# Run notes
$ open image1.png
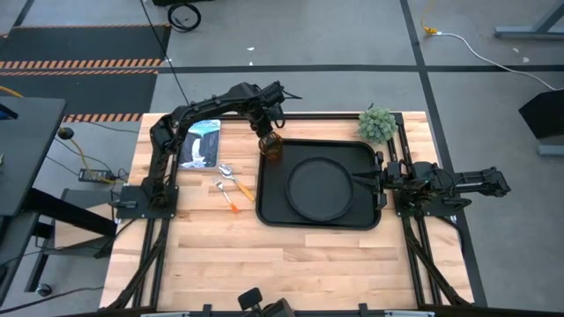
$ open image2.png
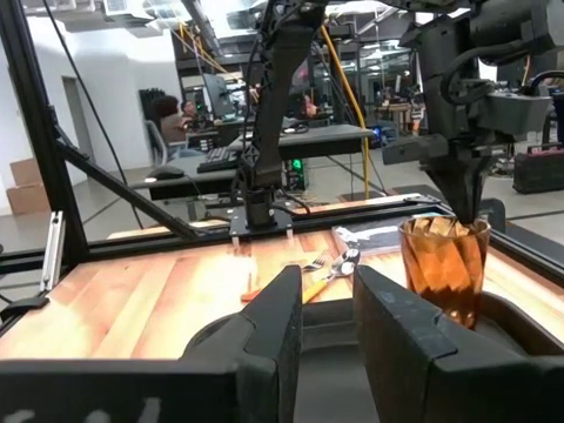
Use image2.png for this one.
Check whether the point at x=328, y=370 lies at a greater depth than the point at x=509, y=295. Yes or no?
no
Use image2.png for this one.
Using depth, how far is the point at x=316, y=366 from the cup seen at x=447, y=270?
approx. 16.0 centimeters
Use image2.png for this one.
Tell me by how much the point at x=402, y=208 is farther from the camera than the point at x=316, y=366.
approx. 36.8 centimeters
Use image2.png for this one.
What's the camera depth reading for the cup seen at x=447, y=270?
approx. 36.3 centimeters
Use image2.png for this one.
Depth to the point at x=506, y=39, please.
approx. 32.8 centimeters
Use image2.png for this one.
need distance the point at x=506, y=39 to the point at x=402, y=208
approx. 44.8 centimeters
